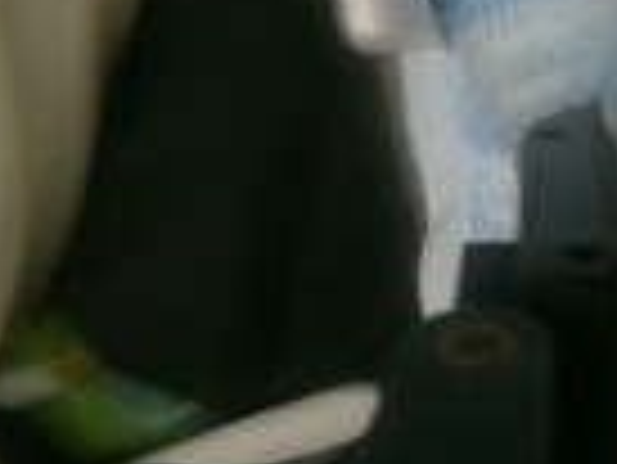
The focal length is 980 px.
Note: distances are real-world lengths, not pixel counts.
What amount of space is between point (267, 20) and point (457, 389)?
157 millimetres

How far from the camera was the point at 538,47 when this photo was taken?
14.9 cm

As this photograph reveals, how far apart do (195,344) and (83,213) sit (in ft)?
0.129

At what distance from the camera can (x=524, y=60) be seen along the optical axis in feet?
0.488

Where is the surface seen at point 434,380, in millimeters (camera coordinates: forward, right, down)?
(73, 9, 11)

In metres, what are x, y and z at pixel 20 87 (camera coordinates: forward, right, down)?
(0.218, -0.057, -0.030)

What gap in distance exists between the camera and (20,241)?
0.234 meters

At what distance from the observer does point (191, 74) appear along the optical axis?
8.85 inches

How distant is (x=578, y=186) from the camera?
3.70 inches

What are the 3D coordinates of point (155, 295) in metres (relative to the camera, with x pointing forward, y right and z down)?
(0.238, -0.033, 0.014)

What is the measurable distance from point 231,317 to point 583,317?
162mm

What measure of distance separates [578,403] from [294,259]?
0.151m

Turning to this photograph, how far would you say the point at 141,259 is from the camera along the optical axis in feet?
0.782

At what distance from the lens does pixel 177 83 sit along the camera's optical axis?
22.6cm

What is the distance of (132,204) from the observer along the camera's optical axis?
0.236m

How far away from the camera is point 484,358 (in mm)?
74
